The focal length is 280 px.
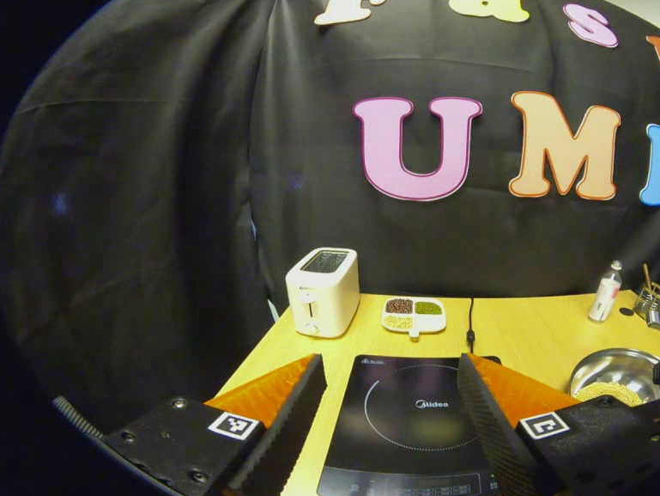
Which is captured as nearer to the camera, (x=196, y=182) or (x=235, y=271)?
(x=196, y=182)

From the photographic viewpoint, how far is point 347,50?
0.553 m

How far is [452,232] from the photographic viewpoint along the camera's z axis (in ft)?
2.054

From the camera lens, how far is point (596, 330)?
39.6 centimetres

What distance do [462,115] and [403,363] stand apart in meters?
0.603

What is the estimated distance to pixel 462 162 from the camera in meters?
0.551

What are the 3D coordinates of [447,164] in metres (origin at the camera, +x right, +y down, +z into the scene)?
(0.267, -0.222, 0.569)

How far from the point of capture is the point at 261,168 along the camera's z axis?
749 mm

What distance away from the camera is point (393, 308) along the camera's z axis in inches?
25.92

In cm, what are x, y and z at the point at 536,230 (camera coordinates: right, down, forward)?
(50.9, -4.5, 54.1)

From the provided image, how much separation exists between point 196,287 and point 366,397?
0.523 metres

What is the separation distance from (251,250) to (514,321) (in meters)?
0.767

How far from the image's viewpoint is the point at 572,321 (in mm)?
459

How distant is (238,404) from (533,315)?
70.7 centimetres

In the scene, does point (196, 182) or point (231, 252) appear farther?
point (231, 252)

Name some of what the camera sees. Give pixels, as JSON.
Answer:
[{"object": "flat black glass induction cooktop", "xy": [403, 430]}]

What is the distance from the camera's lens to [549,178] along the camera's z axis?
1.547 feet
